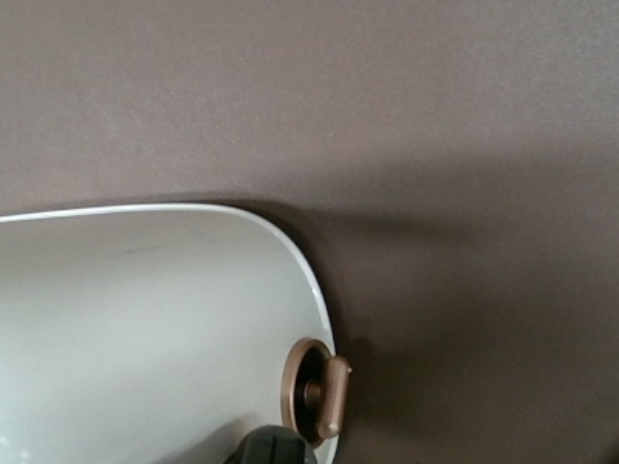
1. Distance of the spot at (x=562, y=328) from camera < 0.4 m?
yes
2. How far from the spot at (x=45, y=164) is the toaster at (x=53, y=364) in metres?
0.192 m
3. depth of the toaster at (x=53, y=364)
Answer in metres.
0.134 m
